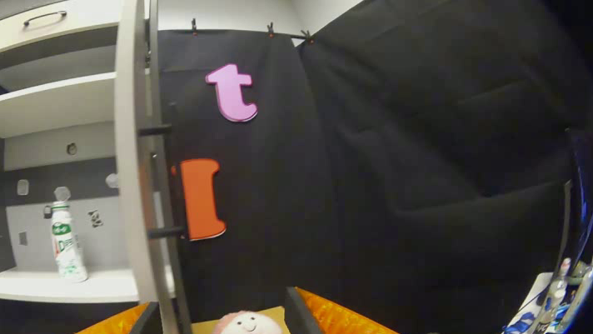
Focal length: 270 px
Of the two, the spot at (369,247) and the spot at (50,233), the farther is the spot at (369,247).
The spot at (380,45) has a depth from the camera of 95cm.
From where the picture was taken, the spot at (106,230) is about 58cm away.
